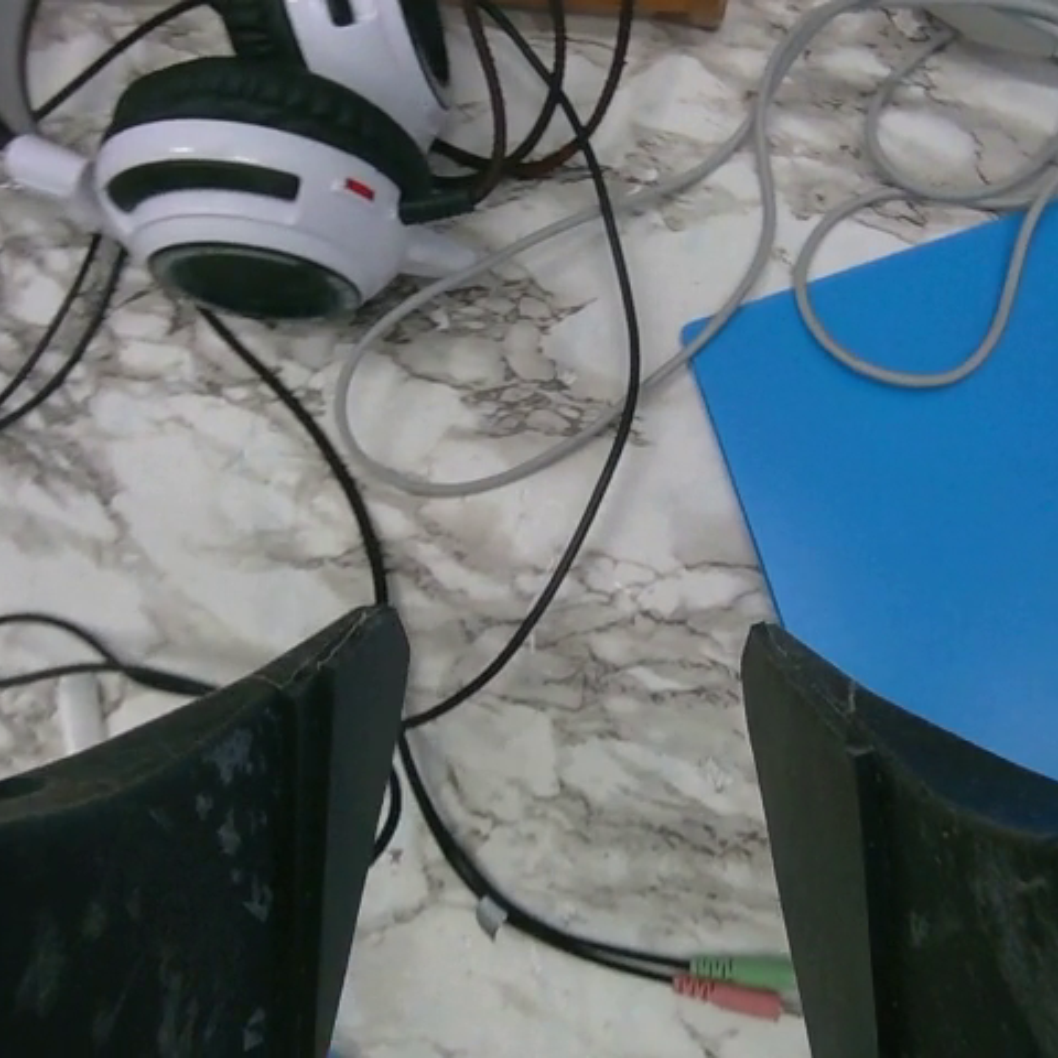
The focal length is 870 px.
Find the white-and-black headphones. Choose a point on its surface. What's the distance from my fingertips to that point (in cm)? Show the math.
Where the fingertips would meet: at (559, 648), depth ≈ 14.9 cm
White-and-black headphones: at (261, 175), depth ≈ 24.3 cm
Forward = object depth - fingertip depth = 24.3 - 14.9 = 9.4 cm
Right of the fingertips ≈ -8.8 cm
Down from the fingertips ≈ -12.2 cm
Distance = √(forward² + right² + down²) = √(9.4² + (-8.8)² + (-12.2)²) = 17.7 cm
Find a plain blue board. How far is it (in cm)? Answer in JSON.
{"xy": [1039, 549], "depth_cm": 27.5}
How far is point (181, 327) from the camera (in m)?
0.340
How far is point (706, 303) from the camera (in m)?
0.314
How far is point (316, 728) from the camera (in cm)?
11.8
